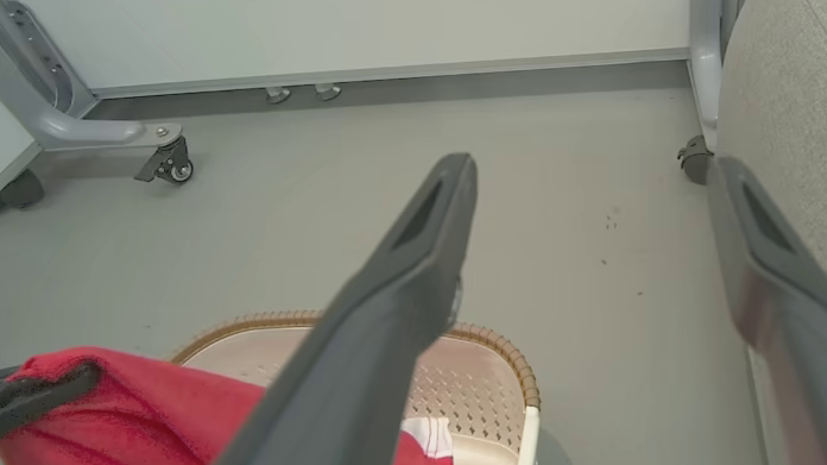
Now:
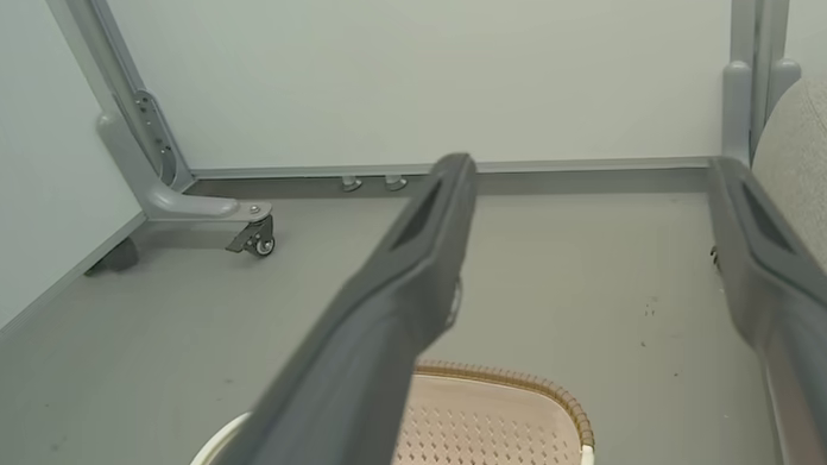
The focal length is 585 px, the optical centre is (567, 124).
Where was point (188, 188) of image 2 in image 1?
[89, 111]
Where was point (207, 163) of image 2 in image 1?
[109, 81]
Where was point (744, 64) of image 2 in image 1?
out of view
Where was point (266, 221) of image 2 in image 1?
[178, 144]
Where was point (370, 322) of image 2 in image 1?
on the gripper
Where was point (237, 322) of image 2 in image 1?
[155, 259]
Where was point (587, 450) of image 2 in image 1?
[532, 411]
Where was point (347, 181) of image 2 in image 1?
[273, 92]
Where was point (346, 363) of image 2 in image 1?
on the gripper
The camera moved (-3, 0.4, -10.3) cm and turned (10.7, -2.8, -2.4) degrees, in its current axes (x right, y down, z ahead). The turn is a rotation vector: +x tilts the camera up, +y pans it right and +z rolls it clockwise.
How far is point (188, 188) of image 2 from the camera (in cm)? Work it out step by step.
Match in image 1: (89, 111)
Lens distortion: too large to triangulate
Estimated depth ≈ 104.4 cm
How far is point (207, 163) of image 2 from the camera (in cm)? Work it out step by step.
Match in image 1: (109, 81)
Lens distortion: too large to triangulate
Estimated depth ≈ 102.9 cm
